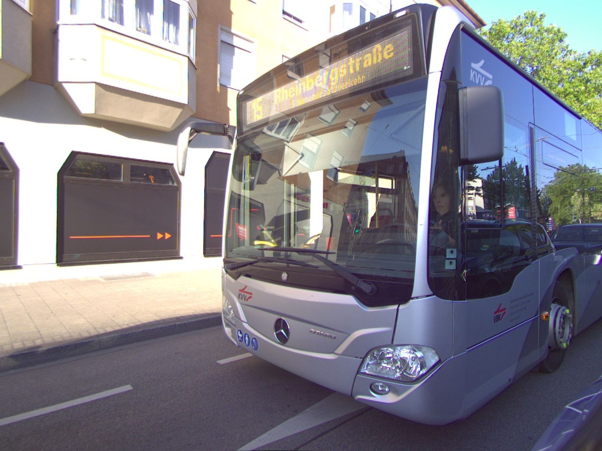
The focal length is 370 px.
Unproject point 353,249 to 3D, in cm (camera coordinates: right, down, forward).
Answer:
(40, 18, 294)

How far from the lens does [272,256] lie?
3.22m

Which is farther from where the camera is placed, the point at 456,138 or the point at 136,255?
the point at 136,255

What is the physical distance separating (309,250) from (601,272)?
4.48 meters

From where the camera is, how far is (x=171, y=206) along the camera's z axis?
9.72 meters

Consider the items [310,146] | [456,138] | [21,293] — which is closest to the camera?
[456,138]

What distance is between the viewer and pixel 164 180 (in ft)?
33.9

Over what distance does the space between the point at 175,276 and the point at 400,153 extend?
715 cm

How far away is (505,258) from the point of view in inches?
119

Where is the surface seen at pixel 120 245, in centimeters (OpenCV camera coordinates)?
(-436, 47, 880)

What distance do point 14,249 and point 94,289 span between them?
2.05m

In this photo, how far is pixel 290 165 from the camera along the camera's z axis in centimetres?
347

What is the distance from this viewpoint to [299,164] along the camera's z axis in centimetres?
343

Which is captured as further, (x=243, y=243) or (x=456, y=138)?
(x=243, y=243)

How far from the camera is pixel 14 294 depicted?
628cm

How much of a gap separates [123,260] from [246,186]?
240 inches

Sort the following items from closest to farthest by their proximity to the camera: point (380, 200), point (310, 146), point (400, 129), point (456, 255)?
point (400, 129) < point (456, 255) < point (310, 146) < point (380, 200)

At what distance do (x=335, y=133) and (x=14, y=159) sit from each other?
7.37 meters

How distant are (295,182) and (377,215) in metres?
1.59

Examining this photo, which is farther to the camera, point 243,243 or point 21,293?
point 21,293

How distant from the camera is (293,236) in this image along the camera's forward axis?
4.76 m

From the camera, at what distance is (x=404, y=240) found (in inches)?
95.9

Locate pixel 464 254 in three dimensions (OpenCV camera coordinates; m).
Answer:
(1.33, 0.22, 3.13)
